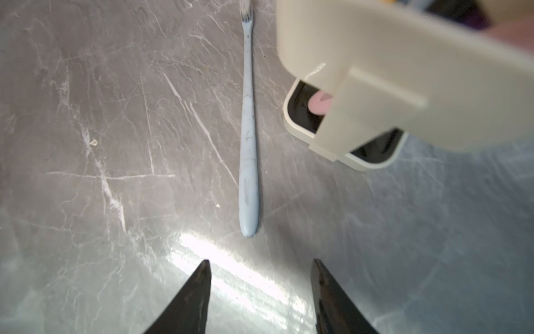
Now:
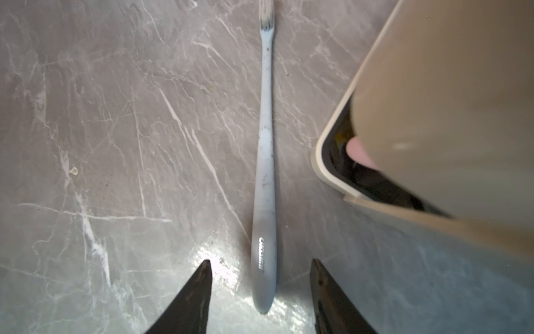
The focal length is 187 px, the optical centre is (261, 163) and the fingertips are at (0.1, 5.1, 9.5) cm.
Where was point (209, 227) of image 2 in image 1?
[205, 178]
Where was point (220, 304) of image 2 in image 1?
[215, 237]
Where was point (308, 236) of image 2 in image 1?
[283, 178]
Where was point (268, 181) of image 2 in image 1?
[250, 135]
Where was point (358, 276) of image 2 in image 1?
[322, 205]
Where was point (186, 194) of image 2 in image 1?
[186, 154]
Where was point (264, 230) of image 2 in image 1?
[248, 172]
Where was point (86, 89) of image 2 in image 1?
[102, 77]
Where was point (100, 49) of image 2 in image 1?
[114, 44]
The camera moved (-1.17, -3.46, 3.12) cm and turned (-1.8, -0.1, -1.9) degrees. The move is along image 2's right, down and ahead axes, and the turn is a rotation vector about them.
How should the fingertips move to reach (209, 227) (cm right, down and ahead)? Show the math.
Same point in image 1: (205, 178)
Lens distortion: small
Without the rotation = (205, 178) rotated by (1.8, 0.1, 1.9) degrees = (205, 170)
Parallax in y = 170 − 227 = -57 px
Pixels from centre = 170 − 163 = 7 px
Depth = (focal length × move down − pixels from centre × move ahead) ÷ parallax = (187 × (-3.46) − 7 × 3.12) ÷ (-57) = (-647.02 − 21.84) ÷ (-57) = -668.86 ÷ (-57) = 11.7 cm
Right of the camera ≈ -3.2 cm
Down from the camera ≈ 3.7 cm
Offset = (right, down, depth) − fingertips = (-3.2, 3.7, 11.7) − (0.1, 5.1, 9.5) = (-3.3, -1.4, 2.2) cm
Between the fingers? no
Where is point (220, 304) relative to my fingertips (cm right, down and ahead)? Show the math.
Same point in image 1: (215, 237)
Lens distortion: small
Without the rotation = (215, 237) rotated by (1.8, 0.1, 1.9) degrees = (214, 229)
Parallax in y = 229 − 304 = -75 px
Pixels from centre = 229 − 163 = 66 px
Depth = (focal length × move down − pixels from centre × move ahead) ÷ parallax = (187 × (-3.46) − 66 × 3.12) ÷ (-75) = (-647.02 − 205.92) ÷ (-75) = -852.94 ÷ (-75) = 11.4 cm
Right of the camera ≈ -2.5 cm
Down from the camera ≈ 8.0 cm
Offset = (right, down, depth) − fingertips = (-2.5, 8.0, 11.4) − (0.1, 5.1, 9.5) = (-2.6, 2.9, 1.9) cm
Between the fingers? no
